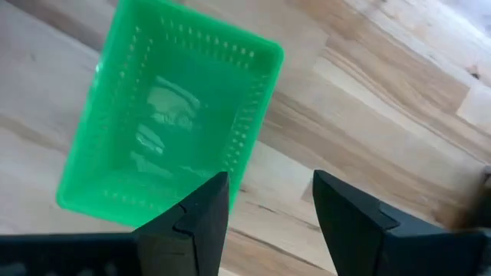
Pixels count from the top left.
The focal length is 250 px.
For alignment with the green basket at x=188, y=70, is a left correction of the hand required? yep
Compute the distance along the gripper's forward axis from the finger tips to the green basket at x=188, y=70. The approach-axis offset between the TCP and the green basket at x=188, y=70 is 14.5 cm.
